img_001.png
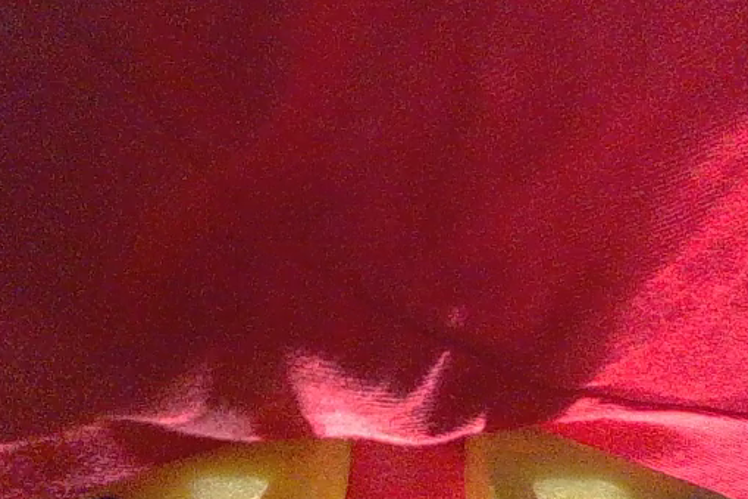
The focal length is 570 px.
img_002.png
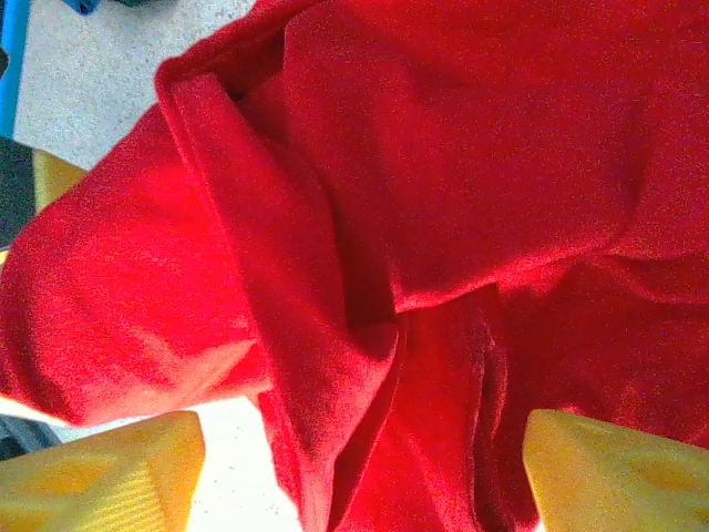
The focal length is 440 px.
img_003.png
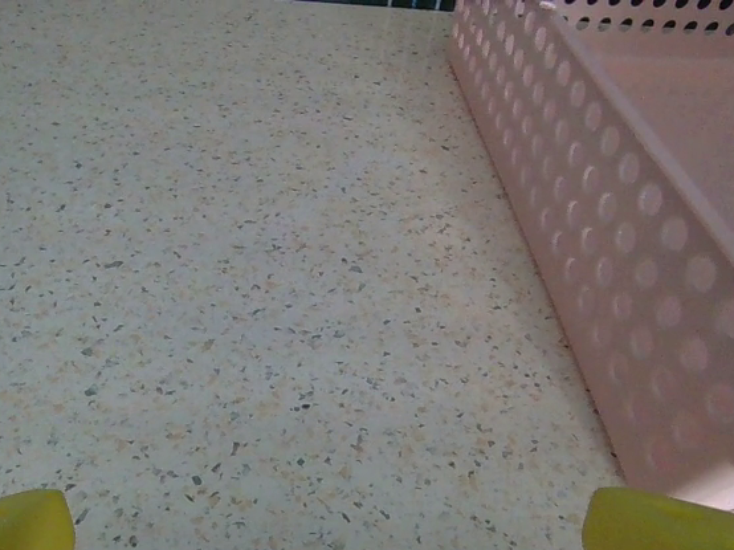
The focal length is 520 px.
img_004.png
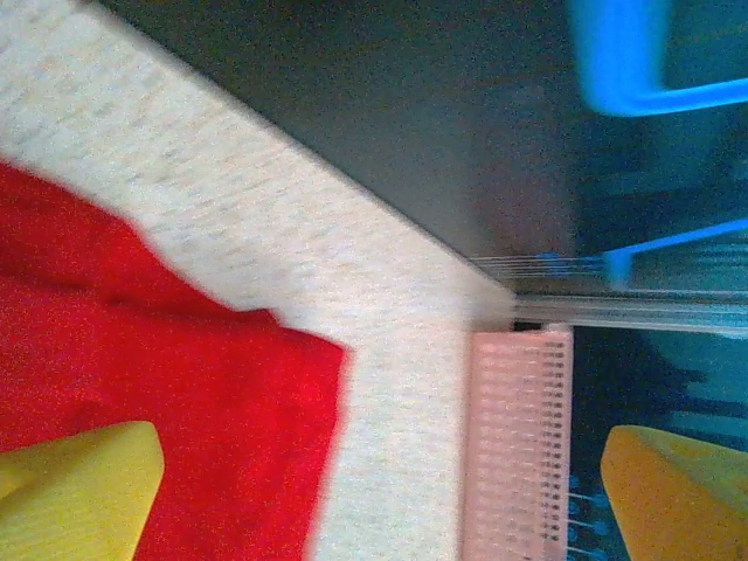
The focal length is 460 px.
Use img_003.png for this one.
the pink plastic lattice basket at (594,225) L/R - right
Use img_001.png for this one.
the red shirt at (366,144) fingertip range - 5.4 centimeters
